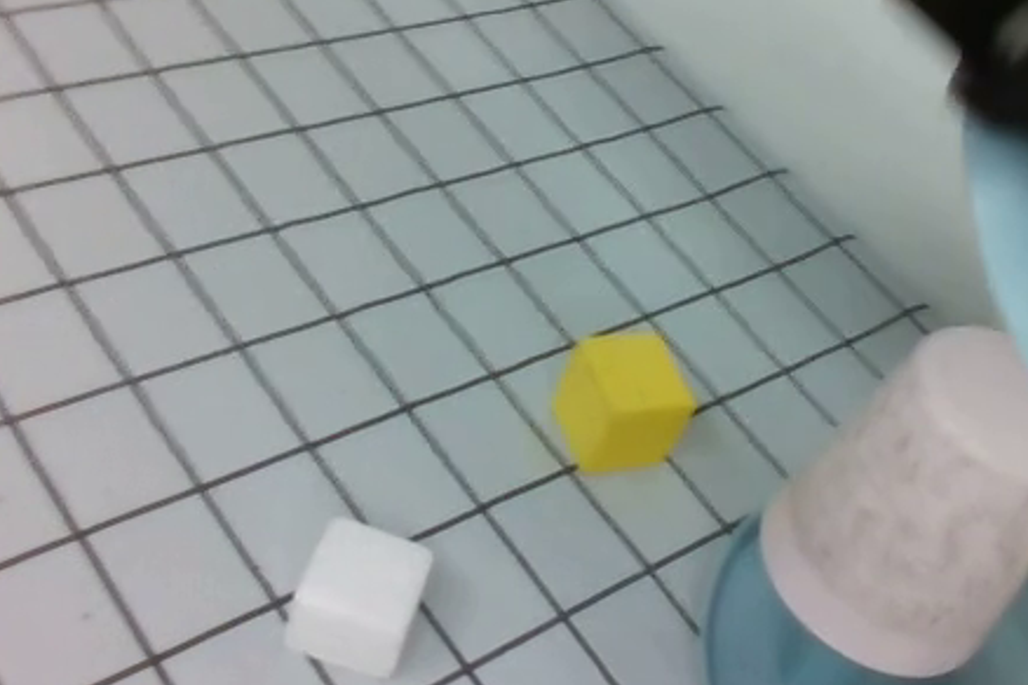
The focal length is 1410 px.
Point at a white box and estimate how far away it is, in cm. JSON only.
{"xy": [364, 580], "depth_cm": 40.5}
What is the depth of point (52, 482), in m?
0.422
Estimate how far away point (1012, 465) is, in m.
0.348
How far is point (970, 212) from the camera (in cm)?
58.0
